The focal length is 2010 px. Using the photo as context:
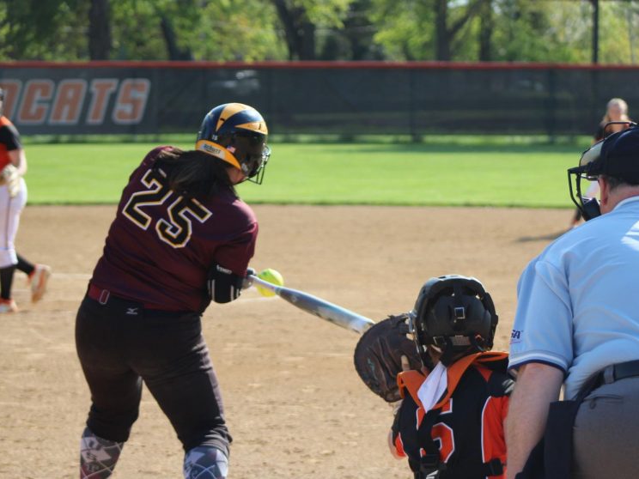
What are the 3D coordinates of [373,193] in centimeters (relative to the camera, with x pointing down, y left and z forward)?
(-85, -100, 3745)

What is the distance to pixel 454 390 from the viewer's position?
20.2 feet

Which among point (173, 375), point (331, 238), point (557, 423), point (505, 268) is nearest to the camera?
point (557, 423)

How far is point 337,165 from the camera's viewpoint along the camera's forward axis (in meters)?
47.9

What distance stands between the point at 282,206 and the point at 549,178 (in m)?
10.1

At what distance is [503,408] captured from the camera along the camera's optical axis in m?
6.10

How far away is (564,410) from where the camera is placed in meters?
5.25

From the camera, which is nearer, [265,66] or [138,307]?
[138,307]

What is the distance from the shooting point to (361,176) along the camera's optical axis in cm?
4332

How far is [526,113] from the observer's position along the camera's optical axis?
6186cm

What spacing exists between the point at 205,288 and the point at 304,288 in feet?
40.9

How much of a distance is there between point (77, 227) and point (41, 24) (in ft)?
163

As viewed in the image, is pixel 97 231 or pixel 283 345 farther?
pixel 97 231

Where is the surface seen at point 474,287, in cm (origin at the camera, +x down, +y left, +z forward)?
(15, -48, 628)

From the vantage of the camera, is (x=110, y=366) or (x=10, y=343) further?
(x=10, y=343)

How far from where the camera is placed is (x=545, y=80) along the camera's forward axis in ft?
202

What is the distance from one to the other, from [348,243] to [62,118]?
118ft

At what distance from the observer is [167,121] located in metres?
62.1

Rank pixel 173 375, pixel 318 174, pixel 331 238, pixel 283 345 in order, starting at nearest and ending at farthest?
pixel 173 375, pixel 283 345, pixel 331 238, pixel 318 174

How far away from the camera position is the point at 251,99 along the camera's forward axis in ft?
206

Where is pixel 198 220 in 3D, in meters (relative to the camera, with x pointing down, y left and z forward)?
(-0.08, 0.48, 7.95)

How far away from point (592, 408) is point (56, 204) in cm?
2897

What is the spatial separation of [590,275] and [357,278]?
16344 millimetres
